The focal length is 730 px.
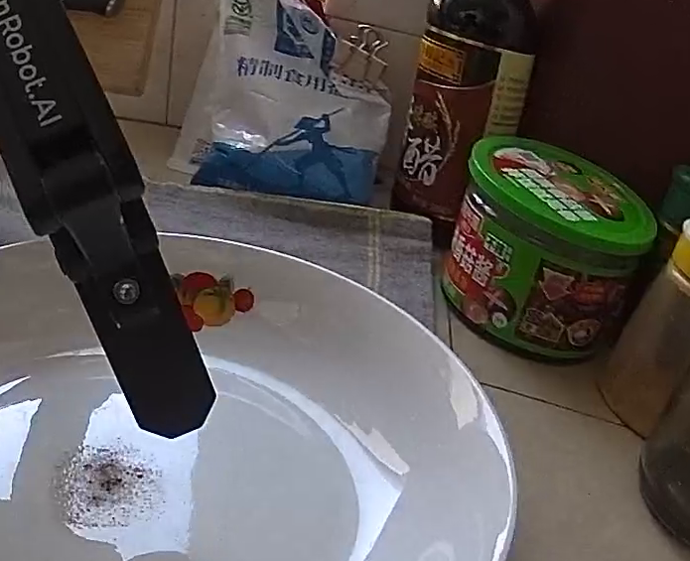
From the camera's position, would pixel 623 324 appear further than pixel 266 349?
Yes

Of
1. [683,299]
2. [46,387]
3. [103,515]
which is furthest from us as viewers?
[683,299]

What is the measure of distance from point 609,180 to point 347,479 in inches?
11.22

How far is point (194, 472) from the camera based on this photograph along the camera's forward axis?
16.1 cm

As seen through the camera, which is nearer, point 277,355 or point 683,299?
point 277,355

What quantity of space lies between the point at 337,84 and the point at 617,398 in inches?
9.59

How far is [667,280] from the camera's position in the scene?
0.321 meters

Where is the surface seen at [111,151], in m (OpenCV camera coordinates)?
(-0.035, -0.021, 0.111)

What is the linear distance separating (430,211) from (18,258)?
0.953 ft

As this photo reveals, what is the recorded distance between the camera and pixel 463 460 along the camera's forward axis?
0.502 ft

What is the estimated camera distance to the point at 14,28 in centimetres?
10.8

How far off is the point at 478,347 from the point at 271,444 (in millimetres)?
204

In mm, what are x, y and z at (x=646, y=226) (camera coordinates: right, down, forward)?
(153, -34, 351)

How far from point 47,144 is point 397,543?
0.102 metres

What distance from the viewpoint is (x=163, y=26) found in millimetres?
509

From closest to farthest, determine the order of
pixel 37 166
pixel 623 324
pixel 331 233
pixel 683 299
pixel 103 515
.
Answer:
pixel 37 166
pixel 103 515
pixel 683 299
pixel 623 324
pixel 331 233

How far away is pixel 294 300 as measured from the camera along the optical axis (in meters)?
0.210

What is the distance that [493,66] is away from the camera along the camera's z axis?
39.4cm

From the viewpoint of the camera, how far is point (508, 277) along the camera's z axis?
348 millimetres

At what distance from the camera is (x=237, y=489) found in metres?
0.159

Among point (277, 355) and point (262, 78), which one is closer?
point (277, 355)

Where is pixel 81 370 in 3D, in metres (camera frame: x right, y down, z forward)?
(-0.067, 0.022, 0.180)

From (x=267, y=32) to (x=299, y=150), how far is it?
93mm
